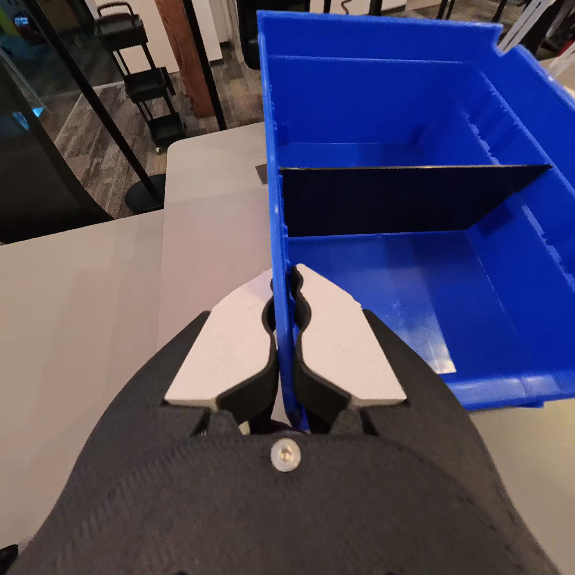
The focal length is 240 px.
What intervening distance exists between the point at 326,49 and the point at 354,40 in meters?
0.024

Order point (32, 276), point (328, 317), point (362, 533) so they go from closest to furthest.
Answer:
point (362, 533)
point (328, 317)
point (32, 276)

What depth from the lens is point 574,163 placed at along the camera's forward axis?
0.159 meters

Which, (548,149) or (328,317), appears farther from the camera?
(548,149)

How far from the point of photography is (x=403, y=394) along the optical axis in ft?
0.210

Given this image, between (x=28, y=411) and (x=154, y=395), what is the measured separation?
1.428ft

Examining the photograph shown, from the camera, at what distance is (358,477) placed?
0.150ft

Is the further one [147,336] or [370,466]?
[147,336]

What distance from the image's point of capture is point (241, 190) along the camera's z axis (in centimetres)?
34.3

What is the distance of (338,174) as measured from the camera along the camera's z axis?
15.9 centimetres

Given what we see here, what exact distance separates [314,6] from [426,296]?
2.164 metres

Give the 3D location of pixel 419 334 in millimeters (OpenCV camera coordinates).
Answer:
(103, 37, 190)

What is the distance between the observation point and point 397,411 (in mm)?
61

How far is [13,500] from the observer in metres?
0.275

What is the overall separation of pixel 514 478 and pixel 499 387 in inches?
3.46

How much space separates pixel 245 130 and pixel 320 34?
10.61 inches

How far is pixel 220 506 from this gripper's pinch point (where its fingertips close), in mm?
112

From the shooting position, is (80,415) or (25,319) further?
(25,319)

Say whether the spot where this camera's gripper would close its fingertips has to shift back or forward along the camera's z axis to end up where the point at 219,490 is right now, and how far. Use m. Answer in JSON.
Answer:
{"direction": "back", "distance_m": 0.098}

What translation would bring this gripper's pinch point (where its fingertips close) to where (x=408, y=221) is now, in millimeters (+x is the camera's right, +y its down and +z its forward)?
(106, -48, 71)

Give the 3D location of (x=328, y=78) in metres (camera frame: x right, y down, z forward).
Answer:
(0.038, -0.195, 0.226)

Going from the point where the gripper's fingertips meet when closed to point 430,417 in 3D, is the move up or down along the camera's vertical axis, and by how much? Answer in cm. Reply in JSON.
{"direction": "down", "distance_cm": 4.2}

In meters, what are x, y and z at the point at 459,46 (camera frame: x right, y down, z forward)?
(0.152, -0.213, 0.213)

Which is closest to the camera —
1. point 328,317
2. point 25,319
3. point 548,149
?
point 328,317

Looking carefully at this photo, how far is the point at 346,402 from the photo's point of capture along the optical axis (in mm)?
63

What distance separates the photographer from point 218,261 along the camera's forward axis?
0.277 m

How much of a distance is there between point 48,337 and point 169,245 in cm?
28.8
